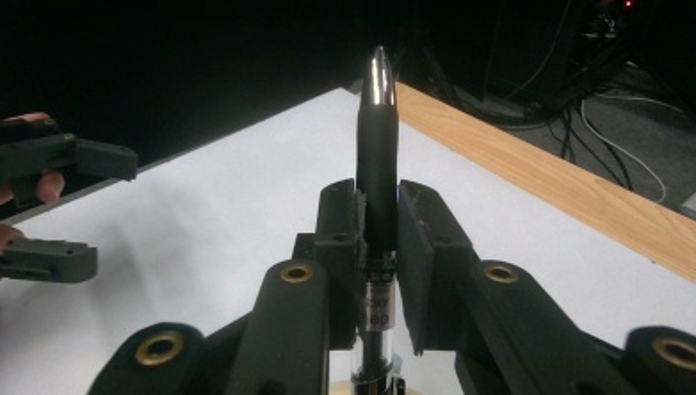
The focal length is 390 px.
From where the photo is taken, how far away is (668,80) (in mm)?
1462

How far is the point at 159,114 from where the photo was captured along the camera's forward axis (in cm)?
60.3

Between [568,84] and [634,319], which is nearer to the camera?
[634,319]

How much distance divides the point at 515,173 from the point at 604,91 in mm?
1670

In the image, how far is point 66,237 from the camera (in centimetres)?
36.0

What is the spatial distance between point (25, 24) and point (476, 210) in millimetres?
551

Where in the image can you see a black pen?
(374,159)

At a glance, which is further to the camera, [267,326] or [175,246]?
[175,246]

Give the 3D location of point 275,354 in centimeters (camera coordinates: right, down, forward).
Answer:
(-1.0, 2.1, 5.2)

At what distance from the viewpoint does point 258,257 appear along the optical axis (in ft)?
1.08

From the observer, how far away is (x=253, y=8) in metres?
0.65

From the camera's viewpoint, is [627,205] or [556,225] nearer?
[556,225]

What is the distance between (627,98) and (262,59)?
1.66 m

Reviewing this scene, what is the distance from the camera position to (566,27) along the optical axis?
4.165 ft

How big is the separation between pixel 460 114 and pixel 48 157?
44.2 centimetres

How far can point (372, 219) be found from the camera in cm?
9.3

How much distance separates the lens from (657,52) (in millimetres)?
1533

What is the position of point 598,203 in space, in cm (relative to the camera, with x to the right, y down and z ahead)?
(24.4, 0.6, 38.1)
